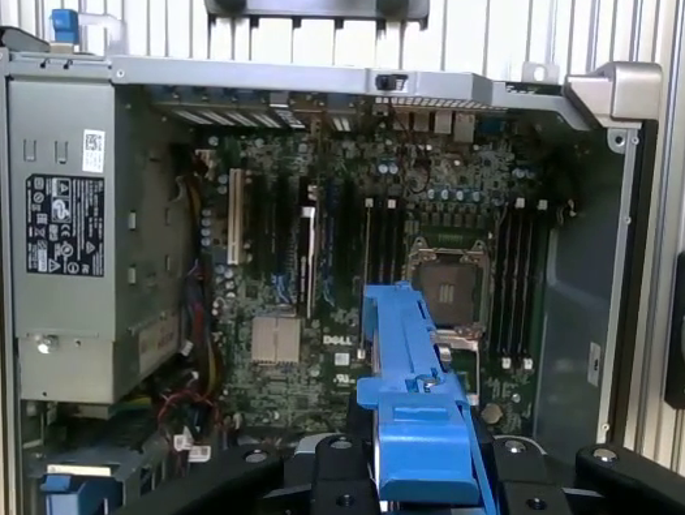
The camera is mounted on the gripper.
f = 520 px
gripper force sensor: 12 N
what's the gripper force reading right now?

12 N

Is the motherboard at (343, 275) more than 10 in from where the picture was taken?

yes

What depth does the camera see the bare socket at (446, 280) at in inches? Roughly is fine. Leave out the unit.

19

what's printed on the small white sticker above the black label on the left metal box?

A QR-style square code

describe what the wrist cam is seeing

An open desktop computer case lies on a ribbed metallic surface, with a green circuit board, card slots and a metal power supply box on the left. A black gripper reaches in from the bottom edge, with a long blue plastic part between its fingers. Loose cables bunch up around the lower left of the case.

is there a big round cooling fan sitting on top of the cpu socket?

No, nothing is on it.

